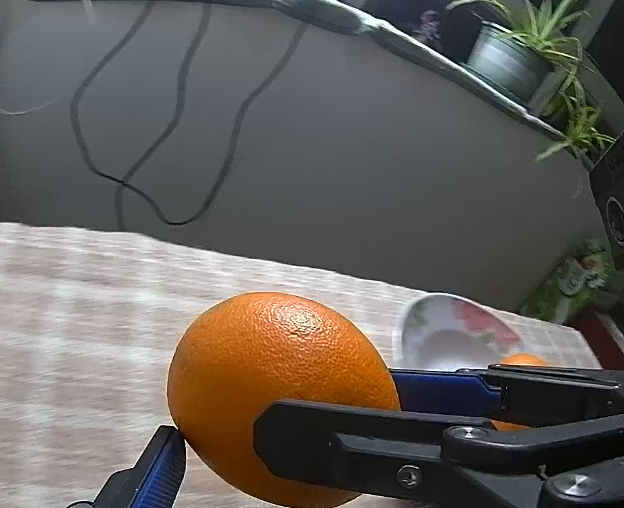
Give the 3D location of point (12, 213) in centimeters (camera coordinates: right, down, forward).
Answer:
(-42.4, -7.9, 46.2)

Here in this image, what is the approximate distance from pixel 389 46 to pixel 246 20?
185mm

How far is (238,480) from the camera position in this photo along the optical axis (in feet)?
0.322

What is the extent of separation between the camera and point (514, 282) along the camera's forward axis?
884 millimetres

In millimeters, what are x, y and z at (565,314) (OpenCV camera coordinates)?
(622, 120, 838)

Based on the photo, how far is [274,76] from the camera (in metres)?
0.462

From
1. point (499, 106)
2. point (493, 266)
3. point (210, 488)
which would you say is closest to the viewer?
point (210, 488)

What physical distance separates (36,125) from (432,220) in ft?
2.069

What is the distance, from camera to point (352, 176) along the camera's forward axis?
594 mm

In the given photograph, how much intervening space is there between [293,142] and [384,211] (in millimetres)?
201

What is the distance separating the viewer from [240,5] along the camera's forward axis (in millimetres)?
394

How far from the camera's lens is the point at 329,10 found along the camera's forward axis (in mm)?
428

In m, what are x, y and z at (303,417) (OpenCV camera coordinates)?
(-0.002, 0.035, 0.083)

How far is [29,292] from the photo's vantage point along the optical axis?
18.2 centimetres

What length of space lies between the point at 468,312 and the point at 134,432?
254 millimetres

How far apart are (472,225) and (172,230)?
0.529 m

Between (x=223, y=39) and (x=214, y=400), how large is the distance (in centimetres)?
43.3

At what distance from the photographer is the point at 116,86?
0.402m

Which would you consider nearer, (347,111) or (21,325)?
(21,325)

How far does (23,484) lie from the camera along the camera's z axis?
0.110m

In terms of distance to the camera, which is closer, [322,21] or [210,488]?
[210,488]

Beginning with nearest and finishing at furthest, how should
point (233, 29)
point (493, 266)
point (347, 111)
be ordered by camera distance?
point (233, 29)
point (347, 111)
point (493, 266)

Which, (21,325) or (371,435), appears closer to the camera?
(371,435)
